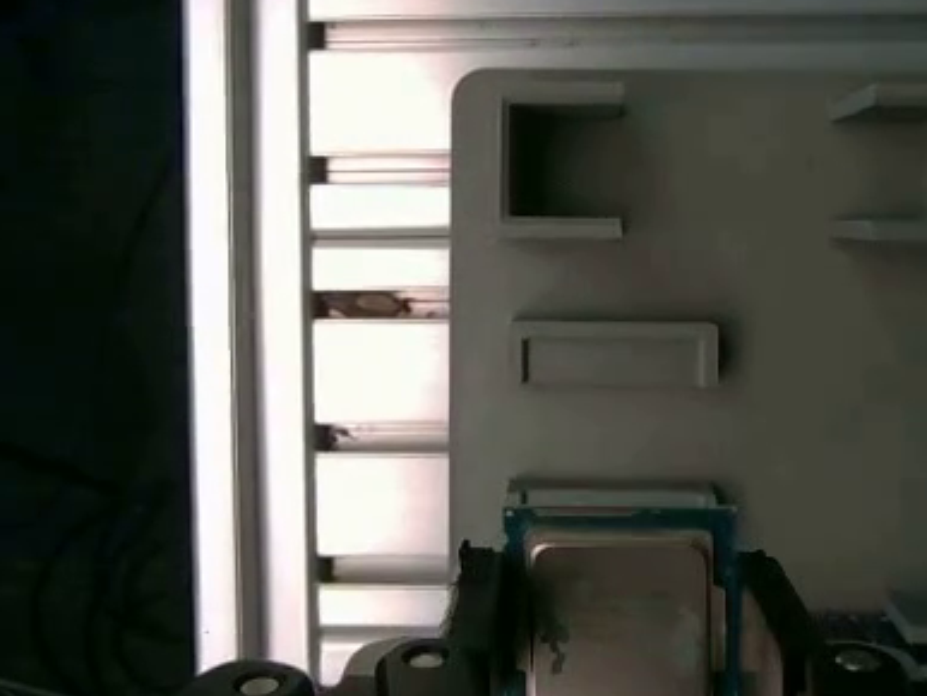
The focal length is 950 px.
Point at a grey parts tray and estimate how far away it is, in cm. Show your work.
Position in the image: (702, 330)
Opposite edges: (823, 605), (835, 77)
Size in pixels = √((835 - 823)² + (605 - 77)²) = 528 px
Actual size ≈ 15.2 cm
Depth = focal length · actual size / size in pixels = 950 · 15.2 / 528 = 27.3 cm
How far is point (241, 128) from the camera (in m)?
0.28
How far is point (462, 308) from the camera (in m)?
0.27
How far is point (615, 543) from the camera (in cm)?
14.9
